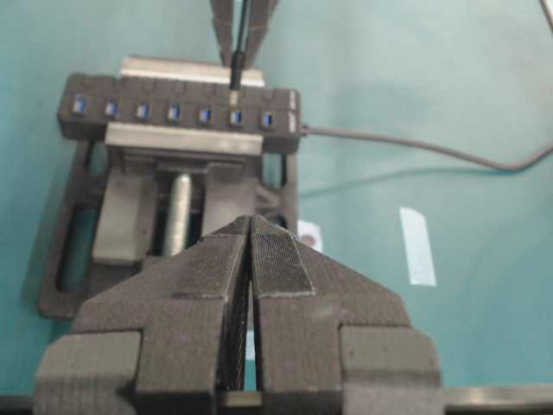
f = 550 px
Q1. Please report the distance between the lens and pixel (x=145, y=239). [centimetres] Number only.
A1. 33.8

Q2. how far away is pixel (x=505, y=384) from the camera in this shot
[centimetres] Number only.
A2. 33.4

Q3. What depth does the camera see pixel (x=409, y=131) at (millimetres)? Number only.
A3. 442

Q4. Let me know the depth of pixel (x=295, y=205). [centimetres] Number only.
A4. 38.0

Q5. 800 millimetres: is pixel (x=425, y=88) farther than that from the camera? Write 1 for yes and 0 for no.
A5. 0

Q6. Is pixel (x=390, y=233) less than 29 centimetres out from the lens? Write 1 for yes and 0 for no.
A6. 0

